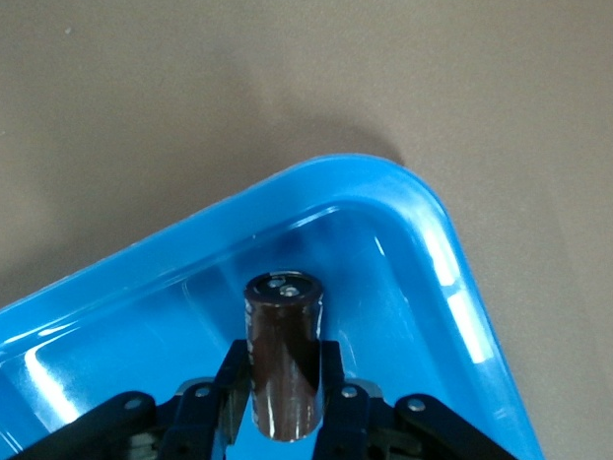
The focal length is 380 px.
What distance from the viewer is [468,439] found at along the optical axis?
0.309ft

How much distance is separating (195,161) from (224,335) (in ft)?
0.25

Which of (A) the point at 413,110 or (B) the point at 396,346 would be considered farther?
(B) the point at 396,346

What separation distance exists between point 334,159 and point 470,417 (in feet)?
0.41

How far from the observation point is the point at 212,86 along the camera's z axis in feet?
0.46

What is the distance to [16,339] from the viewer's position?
14.0 centimetres

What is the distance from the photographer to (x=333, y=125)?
0.14 metres

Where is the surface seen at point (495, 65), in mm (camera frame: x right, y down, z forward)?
(66, -57, 132)

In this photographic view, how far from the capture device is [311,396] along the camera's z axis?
14.7cm

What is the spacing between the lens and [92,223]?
16.1 centimetres

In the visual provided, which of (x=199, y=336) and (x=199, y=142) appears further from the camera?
(x=199, y=336)

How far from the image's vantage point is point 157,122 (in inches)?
5.76

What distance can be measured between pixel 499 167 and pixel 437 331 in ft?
0.22

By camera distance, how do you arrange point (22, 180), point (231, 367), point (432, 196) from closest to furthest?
point (432, 196) < point (231, 367) < point (22, 180)

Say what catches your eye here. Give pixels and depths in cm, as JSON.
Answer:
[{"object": "capacitor", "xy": [283, 357], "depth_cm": 13.8}]

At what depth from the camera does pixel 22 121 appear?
15.0 cm

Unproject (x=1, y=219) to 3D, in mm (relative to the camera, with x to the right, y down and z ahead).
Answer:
(-131, -5, 163)

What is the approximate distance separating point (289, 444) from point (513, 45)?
19.4 cm
